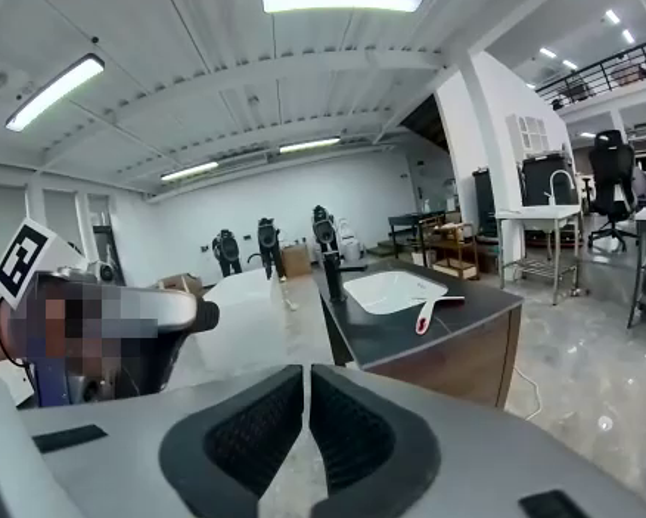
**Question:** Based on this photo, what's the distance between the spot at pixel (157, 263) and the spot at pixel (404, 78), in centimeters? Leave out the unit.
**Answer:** 635.1

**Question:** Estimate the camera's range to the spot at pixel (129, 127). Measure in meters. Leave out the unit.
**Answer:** 2.144

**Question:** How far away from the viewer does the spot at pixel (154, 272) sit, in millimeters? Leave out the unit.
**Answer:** 4619

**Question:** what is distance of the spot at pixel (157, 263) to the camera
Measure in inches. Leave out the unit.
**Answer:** 185.4

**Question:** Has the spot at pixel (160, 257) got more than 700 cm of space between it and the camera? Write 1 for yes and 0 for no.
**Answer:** 0

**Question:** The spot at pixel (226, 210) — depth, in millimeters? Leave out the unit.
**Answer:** 4782

